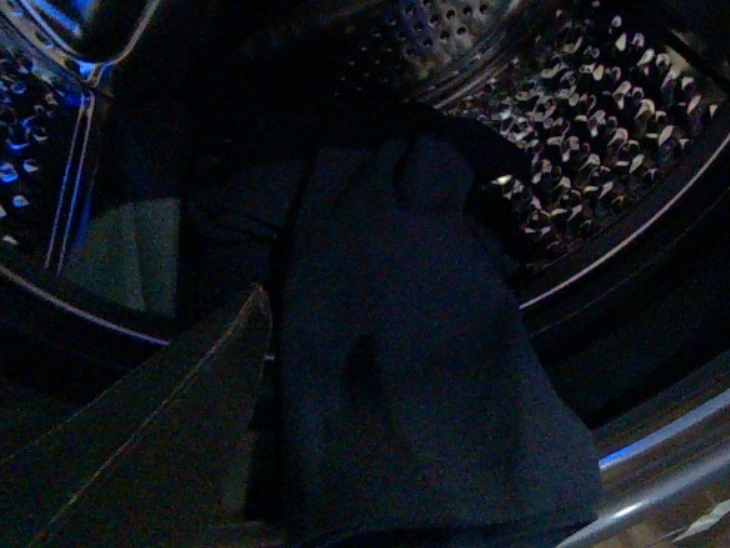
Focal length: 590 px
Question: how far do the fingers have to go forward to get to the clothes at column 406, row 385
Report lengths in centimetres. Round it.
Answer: about 10 centimetres

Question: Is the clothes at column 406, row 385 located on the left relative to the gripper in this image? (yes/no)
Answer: yes

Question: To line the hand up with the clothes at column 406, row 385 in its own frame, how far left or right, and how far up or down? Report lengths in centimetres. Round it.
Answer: left 3 centimetres, then down 13 centimetres

